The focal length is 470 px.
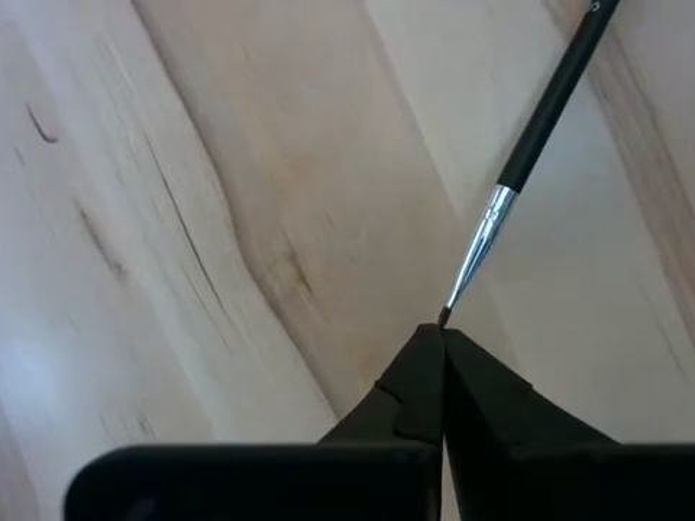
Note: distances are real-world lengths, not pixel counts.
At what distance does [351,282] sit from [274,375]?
34 mm

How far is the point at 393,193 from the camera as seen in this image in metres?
0.123

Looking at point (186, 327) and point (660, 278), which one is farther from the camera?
point (186, 327)

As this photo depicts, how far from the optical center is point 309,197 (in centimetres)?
12.7

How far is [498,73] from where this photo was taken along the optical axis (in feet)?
0.381

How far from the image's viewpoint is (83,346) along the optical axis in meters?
0.141

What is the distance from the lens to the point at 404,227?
12.4 cm

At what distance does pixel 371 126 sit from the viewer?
0.123 meters

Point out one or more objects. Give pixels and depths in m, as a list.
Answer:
- metal ferrule [485,240]: 0.121 m

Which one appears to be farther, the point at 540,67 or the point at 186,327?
the point at 186,327

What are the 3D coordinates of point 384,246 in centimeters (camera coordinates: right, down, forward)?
(1.0, -0.4, 12.5)

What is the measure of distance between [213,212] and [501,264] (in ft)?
0.258

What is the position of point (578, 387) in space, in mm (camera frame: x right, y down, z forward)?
(62, 34, 120)

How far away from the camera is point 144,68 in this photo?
131 mm

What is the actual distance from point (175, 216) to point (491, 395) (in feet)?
0.324

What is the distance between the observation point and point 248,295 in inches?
5.21

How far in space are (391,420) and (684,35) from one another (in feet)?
0.390
